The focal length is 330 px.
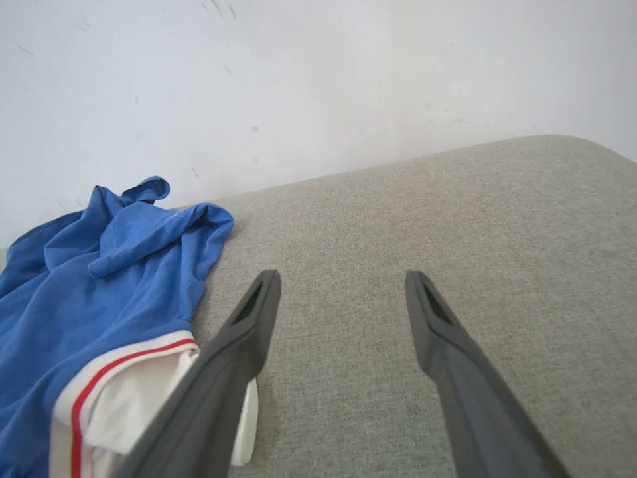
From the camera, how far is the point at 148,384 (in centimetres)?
19.5

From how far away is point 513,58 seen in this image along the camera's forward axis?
0.423 meters

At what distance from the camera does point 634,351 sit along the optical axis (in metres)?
0.156

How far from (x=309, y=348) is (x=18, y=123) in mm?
610

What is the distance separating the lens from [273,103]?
1.591ft

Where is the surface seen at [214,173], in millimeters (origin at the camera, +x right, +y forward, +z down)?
(-173, 562, -109)

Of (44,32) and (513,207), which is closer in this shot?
(513,207)

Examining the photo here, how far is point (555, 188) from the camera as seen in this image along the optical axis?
0.932ft

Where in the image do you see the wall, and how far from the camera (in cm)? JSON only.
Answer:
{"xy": [319, 66], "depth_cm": 45.1}

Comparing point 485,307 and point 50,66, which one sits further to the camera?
point 50,66

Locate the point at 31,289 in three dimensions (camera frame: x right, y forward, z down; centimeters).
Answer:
(-26.8, 31.9, 4.7)

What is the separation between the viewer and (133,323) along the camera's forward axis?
0.229 meters

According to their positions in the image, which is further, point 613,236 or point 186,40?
point 186,40

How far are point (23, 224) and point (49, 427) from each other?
0.629 m

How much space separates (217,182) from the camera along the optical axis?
571 millimetres

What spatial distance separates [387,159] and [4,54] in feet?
1.852

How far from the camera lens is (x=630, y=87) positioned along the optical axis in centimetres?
42.7

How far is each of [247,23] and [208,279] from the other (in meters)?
0.344
